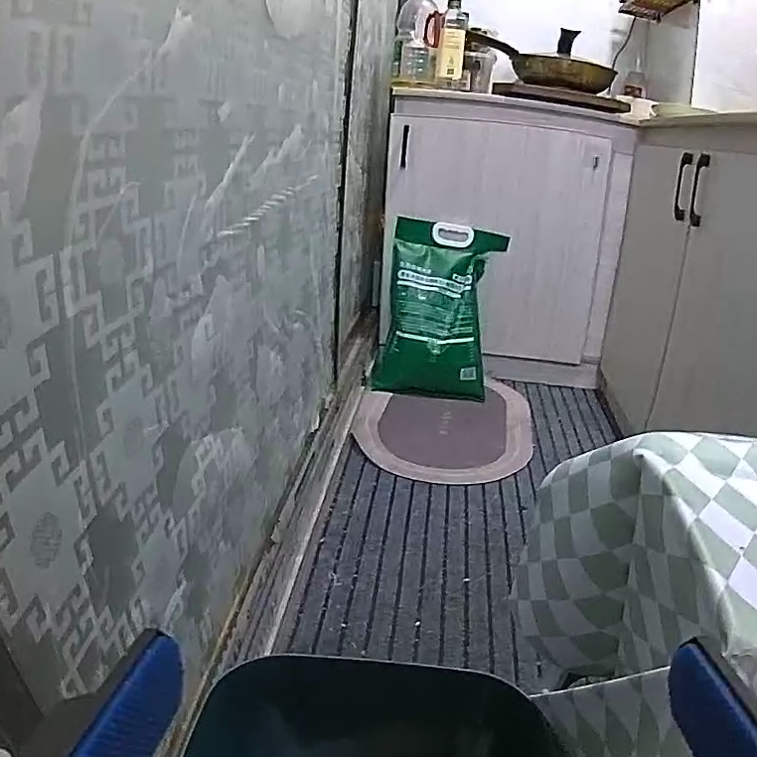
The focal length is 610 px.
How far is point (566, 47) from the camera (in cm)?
139.7
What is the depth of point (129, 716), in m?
0.088
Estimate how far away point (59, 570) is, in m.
0.291
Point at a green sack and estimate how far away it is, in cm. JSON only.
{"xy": [434, 329], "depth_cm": 141.2}
